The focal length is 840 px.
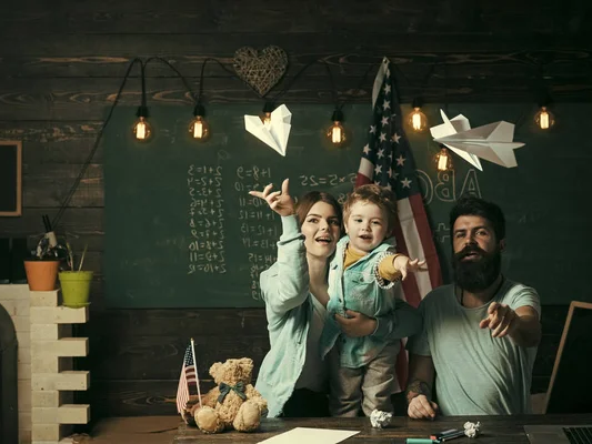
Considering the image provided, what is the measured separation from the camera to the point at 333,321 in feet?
9.65

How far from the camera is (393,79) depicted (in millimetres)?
4665

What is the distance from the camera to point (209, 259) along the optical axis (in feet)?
15.4

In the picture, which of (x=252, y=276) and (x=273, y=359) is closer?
(x=273, y=359)

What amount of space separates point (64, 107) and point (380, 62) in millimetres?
1769

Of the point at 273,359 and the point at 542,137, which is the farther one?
the point at 542,137

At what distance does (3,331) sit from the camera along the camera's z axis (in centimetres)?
427

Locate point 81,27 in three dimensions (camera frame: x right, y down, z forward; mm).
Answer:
(-1191, -1083, 4681)

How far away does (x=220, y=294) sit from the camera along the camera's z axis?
4.70m

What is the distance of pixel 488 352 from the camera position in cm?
288

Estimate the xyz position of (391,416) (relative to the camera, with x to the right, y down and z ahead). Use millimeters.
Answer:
(293, 599, 2598)

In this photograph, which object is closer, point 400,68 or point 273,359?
point 273,359

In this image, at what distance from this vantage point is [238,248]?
185 inches

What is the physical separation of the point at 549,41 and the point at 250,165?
70.5 inches

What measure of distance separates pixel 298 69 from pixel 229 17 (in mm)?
478

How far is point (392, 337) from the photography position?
116 inches

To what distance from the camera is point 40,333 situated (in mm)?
4383

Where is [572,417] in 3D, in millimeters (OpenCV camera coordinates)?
(866, 614, 2654)

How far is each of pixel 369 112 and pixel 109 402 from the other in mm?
2170

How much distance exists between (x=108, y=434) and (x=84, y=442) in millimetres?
149

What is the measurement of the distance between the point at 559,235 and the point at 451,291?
1916 mm
